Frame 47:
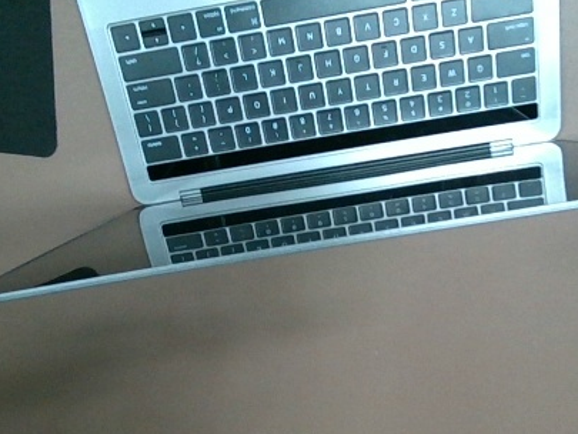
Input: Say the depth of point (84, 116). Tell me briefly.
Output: Somewhere near 396 millimetres.
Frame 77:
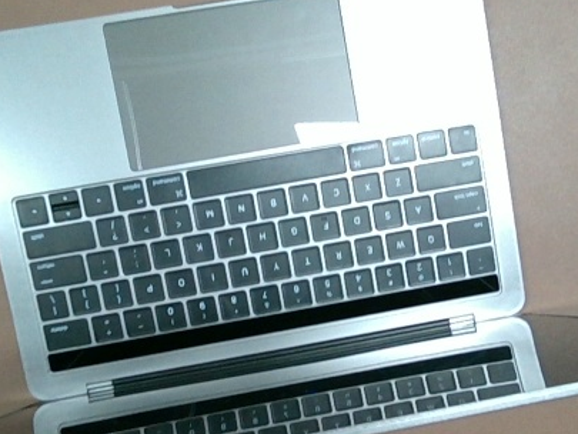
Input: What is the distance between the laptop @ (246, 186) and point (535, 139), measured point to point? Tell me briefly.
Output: Approximately 178 millimetres.
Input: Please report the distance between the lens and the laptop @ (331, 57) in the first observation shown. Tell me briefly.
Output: Maybe 371 millimetres.
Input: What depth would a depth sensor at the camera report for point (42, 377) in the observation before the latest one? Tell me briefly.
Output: 453 millimetres from the camera.
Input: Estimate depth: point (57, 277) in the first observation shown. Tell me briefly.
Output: Somewhere near 253 millimetres.
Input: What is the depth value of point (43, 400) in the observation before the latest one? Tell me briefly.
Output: Around 458 millimetres.
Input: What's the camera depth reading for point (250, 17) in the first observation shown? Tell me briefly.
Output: Around 367 millimetres.
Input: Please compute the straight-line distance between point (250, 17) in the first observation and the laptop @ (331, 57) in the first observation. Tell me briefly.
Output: Looks like 58 millimetres.
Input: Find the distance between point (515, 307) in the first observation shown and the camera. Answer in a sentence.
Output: That's 415 millimetres.
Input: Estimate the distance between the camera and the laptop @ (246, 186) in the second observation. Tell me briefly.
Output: Roughly 327 millimetres.
